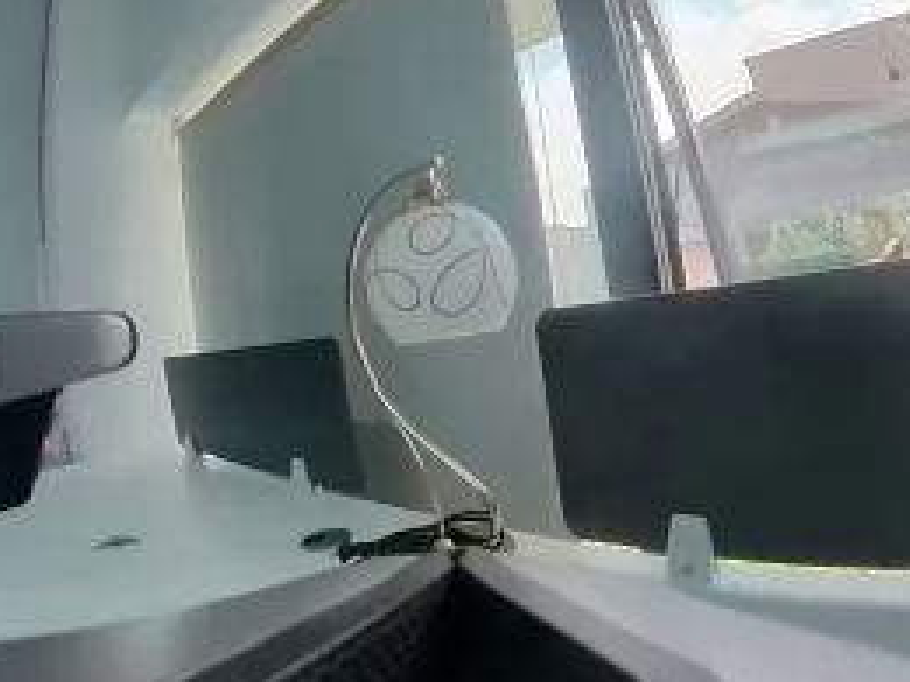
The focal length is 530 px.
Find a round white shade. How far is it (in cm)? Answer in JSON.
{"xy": [439, 264], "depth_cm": 40.5}
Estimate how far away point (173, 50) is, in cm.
115.6
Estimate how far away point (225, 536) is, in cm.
65.1
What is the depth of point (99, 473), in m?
1.053
